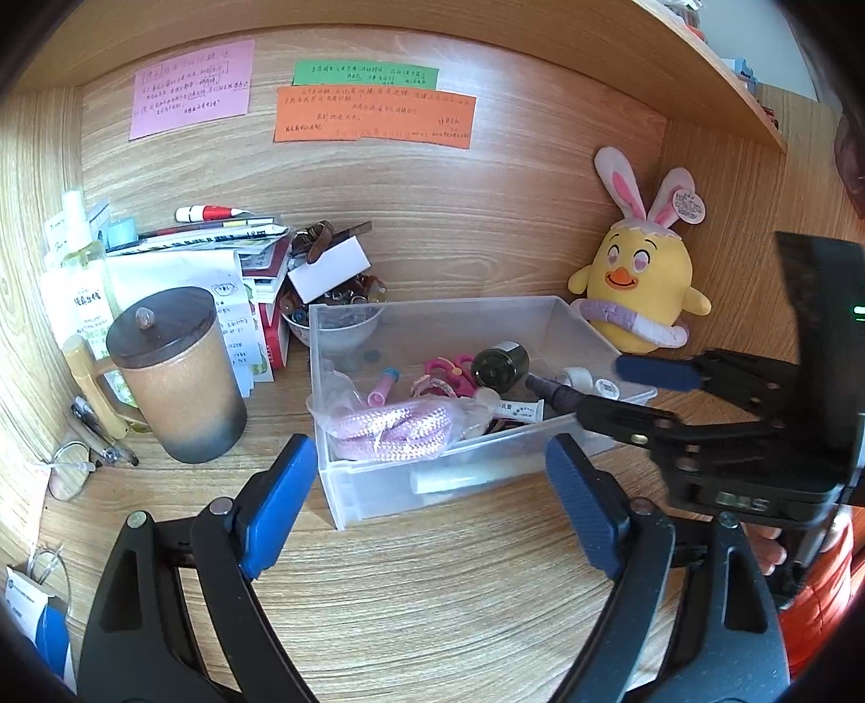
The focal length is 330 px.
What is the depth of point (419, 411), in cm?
16.0
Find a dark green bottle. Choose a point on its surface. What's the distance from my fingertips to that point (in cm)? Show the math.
Where the fingertips would meet: pixel (431, 436), depth ≈ 13.1 cm
Dark green bottle: pixel (497, 369), depth ≈ 27.3 cm
Ahead = object depth - fingertip depth = 27.3 - 13.1 = 14.2 cm
Right of the fingertips ≈ 5.4 cm
Down from the fingertips ≈ -1.8 cm
Distance = √(ahead² + right² + down²) = √(14.2² + 5.4² + (-1.8)²) = 15.3 cm
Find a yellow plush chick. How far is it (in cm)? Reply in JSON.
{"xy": [638, 289], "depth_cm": 33.7}
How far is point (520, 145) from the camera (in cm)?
32.7
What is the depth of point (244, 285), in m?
0.224
